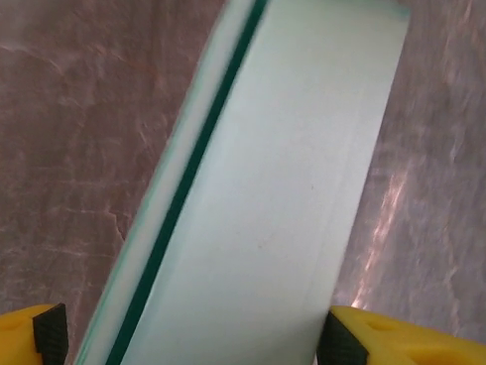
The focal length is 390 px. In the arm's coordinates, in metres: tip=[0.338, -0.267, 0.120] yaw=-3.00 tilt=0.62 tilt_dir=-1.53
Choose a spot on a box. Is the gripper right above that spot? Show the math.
Box: at (272, 188)
Where the gripper would land: (192, 323)
Gap right in the image ≈ 0.018 m
Gap up in the image ≈ 0.032 m
Image right, in the arm's axes = (cos(yaw), sin(yaw)) = (cos(-3.00), sin(-3.00)) = (-0.990, -0.141)
Image up, in the arm's axes = (-sin(yaw), cos(yaw)) = (0.141, -0.990)
Move = gap right · image right + gap up · image up = 0.018 · (-0.990, -0.141) + 0.032 · (0.141, -0.990) = (-0.013, -0.034) m
New position = tip + move = (0.338, -0.267) + (-0.013, -0.034) = (0.325, -0.301) m
Length of the move = √((-0.013)² + (-0.034)²) = 0.036 m
Lined up (within 0.02 m)? 0.036 ≥ 0.02, so no
